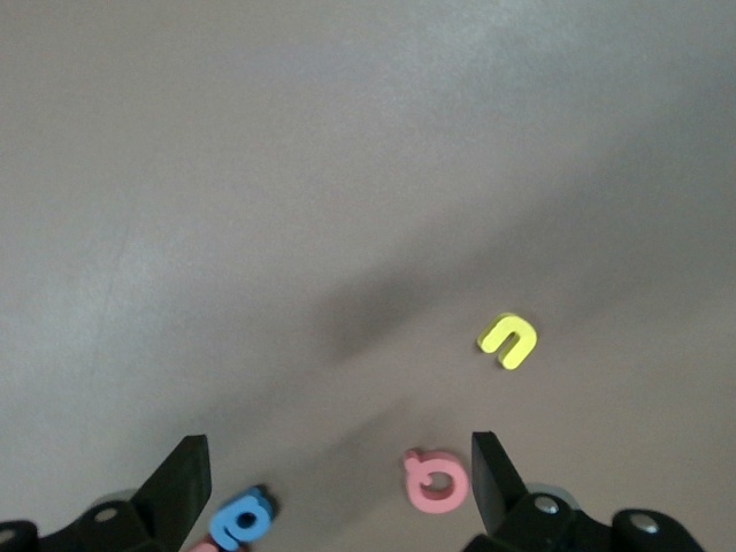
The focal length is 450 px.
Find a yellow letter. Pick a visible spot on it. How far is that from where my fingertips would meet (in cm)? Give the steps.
Where the fingertips would meet: at (341, 439), depth ≈ 16.4 cm
Yellow letter: at (524, 332), depth ≈ 21.9 cm
Forward = object depth - fingertip depth = 21.9 - 16.4 = 5.5 cm
Right of the fingertips ≈ 8.7 cm
Down from the fingertips ≈ -3.3 cm
Distance = sqrt(forward^2 + right^2 + down^2) = sqrt(5.5^2 + 8.7^2 + (-3.3)^2) = 10.8 cm
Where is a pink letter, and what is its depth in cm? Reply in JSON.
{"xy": [436, 483], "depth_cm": 24.0}
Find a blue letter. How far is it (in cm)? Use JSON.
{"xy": [242, 518], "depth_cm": 23.7}
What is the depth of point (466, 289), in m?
0.222
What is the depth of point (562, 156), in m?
0.212
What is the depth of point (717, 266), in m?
0.224
